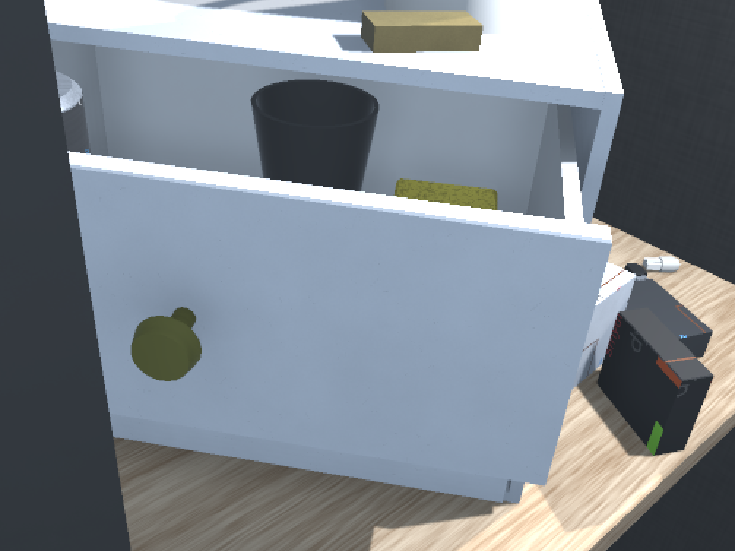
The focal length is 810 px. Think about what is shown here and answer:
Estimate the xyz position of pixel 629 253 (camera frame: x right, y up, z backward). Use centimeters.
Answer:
(27.3, 2.3, -83.7)

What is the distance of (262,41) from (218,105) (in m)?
0.155

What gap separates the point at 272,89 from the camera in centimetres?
50.8

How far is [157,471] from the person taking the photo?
548mm

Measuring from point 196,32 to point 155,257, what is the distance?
150 mm

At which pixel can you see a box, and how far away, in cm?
(653,380), 58.0 cm

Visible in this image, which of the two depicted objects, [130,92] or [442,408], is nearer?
[442,408]

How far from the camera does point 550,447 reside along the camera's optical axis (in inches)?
13.59

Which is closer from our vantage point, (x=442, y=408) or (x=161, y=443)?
(x=442, y=408)

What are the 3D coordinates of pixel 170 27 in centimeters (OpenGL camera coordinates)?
(-10.2, 12.9, -42.4)

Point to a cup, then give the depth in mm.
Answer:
(314, 145), 465 mm

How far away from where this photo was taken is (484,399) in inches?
13.27

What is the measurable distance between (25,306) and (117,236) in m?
0.070

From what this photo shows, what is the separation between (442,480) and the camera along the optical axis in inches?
20.77

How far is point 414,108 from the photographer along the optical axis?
539mm

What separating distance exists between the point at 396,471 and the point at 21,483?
28.2 centimetres

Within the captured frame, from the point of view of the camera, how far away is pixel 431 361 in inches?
13.02

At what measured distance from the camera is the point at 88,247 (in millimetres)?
329

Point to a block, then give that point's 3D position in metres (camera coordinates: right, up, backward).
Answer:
(421, 31), at (0.028, 0.124, -0.412)
